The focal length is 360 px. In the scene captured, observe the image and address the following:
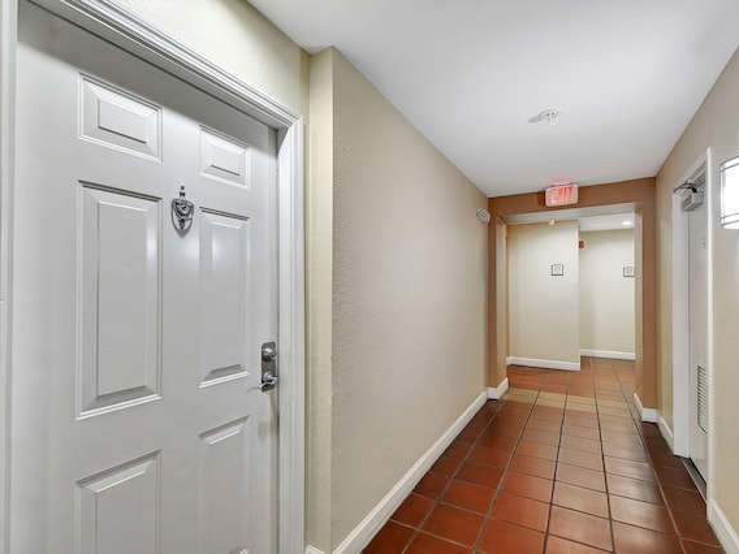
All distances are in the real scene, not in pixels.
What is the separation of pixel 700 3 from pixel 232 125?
1.85m

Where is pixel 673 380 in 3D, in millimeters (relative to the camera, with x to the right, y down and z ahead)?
(2417, 823, 2834)

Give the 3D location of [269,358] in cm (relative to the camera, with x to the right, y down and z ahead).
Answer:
(-43, 35, 155)

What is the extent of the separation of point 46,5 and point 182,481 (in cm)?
144

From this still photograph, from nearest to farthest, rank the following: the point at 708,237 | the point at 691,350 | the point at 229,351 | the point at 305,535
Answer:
the point at 229,351, the point at 305,535, the point at 708,237, the point at 691,350

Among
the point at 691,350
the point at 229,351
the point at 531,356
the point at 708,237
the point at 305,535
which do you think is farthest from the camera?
the point at 531,356

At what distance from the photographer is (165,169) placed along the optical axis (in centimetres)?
118

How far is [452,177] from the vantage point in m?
3.18

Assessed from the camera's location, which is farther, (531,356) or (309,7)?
(531,356)

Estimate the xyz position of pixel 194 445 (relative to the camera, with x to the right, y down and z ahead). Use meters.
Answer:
(-0.62, 0.60, 1.27)

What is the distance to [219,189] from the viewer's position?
4.44 feet

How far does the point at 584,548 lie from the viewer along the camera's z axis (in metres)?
1.84

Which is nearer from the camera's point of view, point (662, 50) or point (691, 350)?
point (662, 50)

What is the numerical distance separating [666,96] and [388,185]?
1.66 metres

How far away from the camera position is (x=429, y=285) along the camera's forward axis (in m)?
2.71

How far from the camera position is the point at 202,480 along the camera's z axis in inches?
51.0

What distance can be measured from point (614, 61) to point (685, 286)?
1952mm

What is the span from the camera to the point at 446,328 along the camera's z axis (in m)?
3.03

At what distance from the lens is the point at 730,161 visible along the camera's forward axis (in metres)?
1.53

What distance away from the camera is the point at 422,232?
2579mm

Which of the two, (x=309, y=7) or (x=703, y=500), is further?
(x=703, y=500)

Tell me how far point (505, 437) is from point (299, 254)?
2682 millimetres

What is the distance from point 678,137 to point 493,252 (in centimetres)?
196
